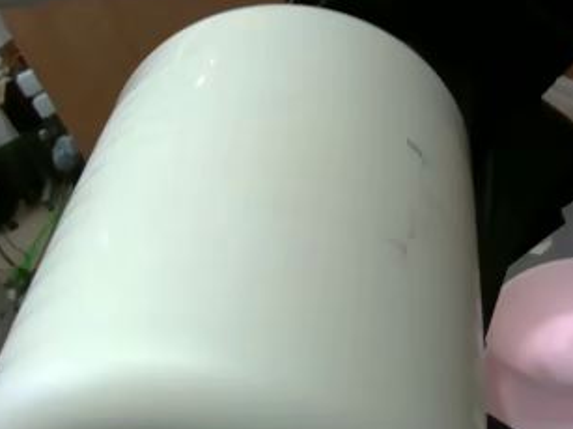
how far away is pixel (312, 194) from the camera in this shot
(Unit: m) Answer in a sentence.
The depth of pixel (312, 194) is 0.070 meters.

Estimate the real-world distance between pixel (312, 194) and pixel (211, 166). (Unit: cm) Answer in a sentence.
The distance of pixel (312, 194) from pixel (211, 166) is about 1.2 centimeters.

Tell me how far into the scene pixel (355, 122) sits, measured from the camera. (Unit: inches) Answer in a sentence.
From the viewpoint of this photo, pixel (355, 122) is 3.3 inches away.

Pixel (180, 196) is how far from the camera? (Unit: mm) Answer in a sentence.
From where the picture was taken, pixel (180, 196) is about 68 millimeters away.

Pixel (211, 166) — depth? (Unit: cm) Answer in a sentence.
Relative to the camera, pixel (211, 166) sits at a depth of 7.1 centimeters.

